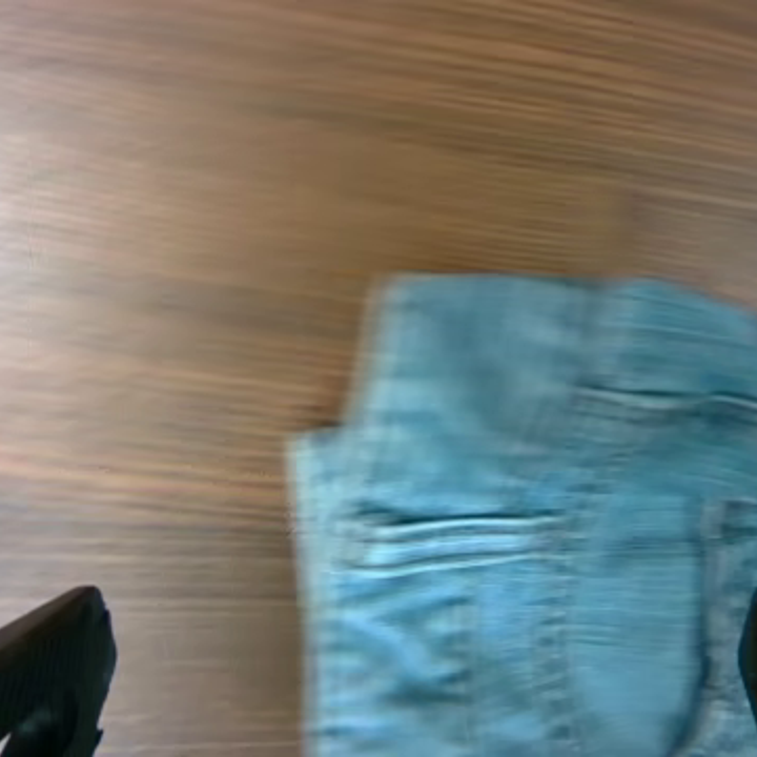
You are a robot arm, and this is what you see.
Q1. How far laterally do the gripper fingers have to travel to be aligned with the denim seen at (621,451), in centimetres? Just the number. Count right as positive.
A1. 5.4

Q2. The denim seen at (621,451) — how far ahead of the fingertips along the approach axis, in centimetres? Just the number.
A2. 9.4

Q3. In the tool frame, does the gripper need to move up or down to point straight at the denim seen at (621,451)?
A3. down

